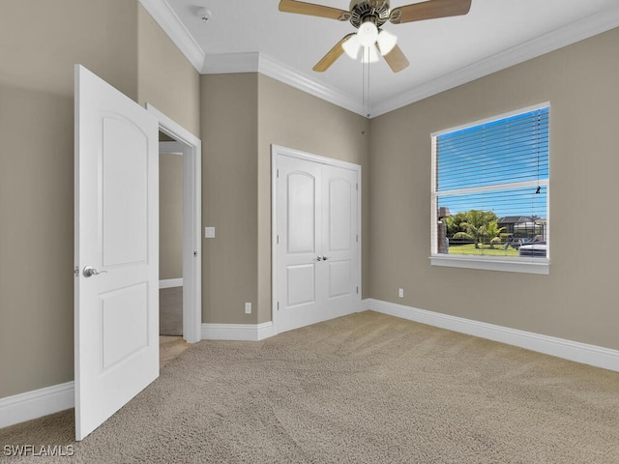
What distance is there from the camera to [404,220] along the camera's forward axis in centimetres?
430

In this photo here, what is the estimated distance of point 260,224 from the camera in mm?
3441

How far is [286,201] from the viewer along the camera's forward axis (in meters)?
3.75

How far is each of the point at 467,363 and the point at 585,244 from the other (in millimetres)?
1468

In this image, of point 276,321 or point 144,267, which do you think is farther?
point 276,321

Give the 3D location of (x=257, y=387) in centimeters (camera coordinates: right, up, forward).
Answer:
(-39, -116, 240)

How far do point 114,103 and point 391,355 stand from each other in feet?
9.84

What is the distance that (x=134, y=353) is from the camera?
225cm

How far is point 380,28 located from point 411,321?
3363 mm

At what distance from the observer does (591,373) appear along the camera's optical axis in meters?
2.61

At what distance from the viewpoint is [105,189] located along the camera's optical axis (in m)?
1.98

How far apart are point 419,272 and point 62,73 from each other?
156 inches

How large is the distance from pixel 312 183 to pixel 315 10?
7.30 feet

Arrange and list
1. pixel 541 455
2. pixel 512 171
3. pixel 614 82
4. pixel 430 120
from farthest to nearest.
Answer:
pixel 430 120 > pixel 512 171 > pixel 614 82 > pixel 541 455

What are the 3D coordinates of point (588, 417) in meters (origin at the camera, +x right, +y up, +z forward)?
(1.75, -1.16, 2.01)

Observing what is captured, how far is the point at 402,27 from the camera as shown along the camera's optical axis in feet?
9.46

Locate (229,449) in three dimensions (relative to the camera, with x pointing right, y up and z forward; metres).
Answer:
(-0.43, -1.16, 1.71)

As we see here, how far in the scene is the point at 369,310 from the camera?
4.69 metres

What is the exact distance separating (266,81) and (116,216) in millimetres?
2240

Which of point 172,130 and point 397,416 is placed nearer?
point 397,416

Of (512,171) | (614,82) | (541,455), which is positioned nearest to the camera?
(541,455)

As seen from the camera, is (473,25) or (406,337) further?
(406,337)

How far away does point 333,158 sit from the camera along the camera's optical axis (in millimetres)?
4270
